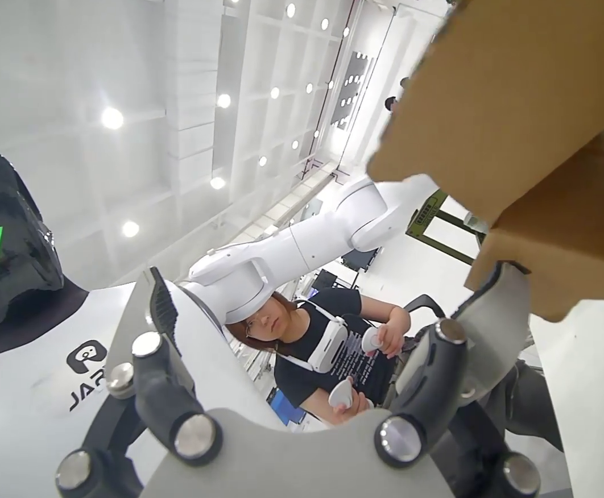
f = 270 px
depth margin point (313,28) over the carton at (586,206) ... 4.43 m
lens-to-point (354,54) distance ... 4.97 m
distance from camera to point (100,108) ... 3.17 m
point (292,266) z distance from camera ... 0.47 m
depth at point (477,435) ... 0.07 m
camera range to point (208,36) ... 3.56 m
